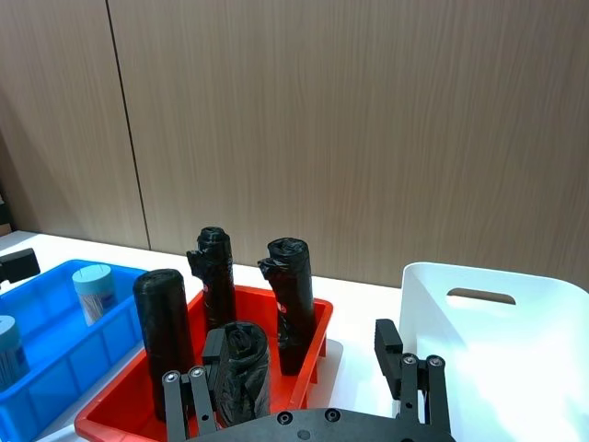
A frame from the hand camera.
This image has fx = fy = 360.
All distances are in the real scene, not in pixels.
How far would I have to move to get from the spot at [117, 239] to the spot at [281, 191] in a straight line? around 40.6cm
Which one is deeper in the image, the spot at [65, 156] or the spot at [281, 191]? the spot at [65, 156]
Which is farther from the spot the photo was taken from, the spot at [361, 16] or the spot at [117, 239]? the spot at [117, 239]
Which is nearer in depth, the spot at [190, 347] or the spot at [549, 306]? the spot at [190, 347]
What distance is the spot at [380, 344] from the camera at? around 15.0cm
